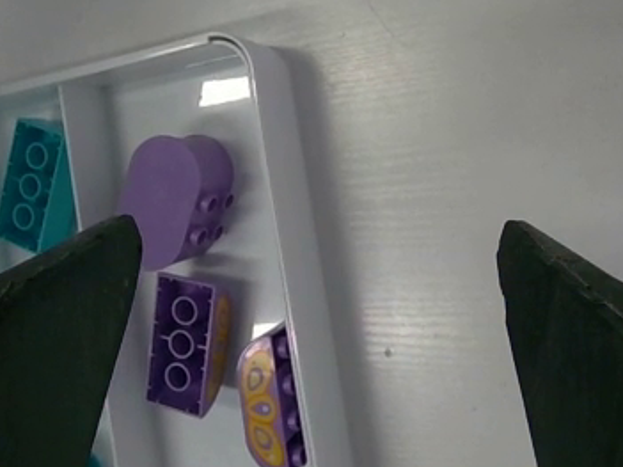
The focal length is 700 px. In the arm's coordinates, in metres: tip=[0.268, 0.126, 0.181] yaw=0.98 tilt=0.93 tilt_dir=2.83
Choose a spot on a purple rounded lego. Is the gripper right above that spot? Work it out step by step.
Purple rounded lego: at (178, 197)
Going straight down, the gripper lands at: (466, 192)
Gap right in the picture ≈ -0.121 m
Gap up in the picture ≈ -0.002 m
Picture right, in the arm's axes = (cos(yaw), sin(yaw)) = (cos(0.98), sin(0.98)) = (0.557, 0.830)
Picture up, in the arm's axes = (-sin(yaw), cos(yaw)) = (-0.830, 0.557)
Move = gap right × picture right + gap up × picture up = -0.121 × (0.557, 0.830) + (-0.002) × (-0.830, 0.557) = (-0.066, -0.102) m
Target = tip + move = (0.268, 0.126) + (-0.066, -0.102) = (0.202, 0.024) m
Distance to move = √((-0.066)² + (-0.102)²) = 0.121 m
Lined up (within 0.02 m)? 0.121 ≥ 0.02, so no
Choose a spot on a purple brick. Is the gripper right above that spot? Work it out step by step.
Purple brick: at (194, 311)
Going straight down, the gripper lands at: (466, 192)
Gap right in the picture ≈ -0.126 m
Gap up in the picture ≈ -0.058 m
Picture right, in the arm's axes = (cos(yaw), sin(yaw)) = (cos(0.98), sin(0.98)) = (0.557, 0.830)
Picture up, in the arm's axes = (-sin(yaw), cos(yaw)) = (-0.830, 0.557)
Move = gap right × picture right + gap up × picture up = -0.126 × (0.557, 0.830) + (-0.058) × (-0.830, 0.557) = (-0.022, -0.137) m
Target = tip + move = (0.268, 0.126) + (-0.022, -0.137) = (0.246, -0.011) m
Distance to move = √((-0.022)² + (-0.137)²) = 0.139 m
Lined up (within 0.02 m)? 0.139 ≥ 0.02, so no
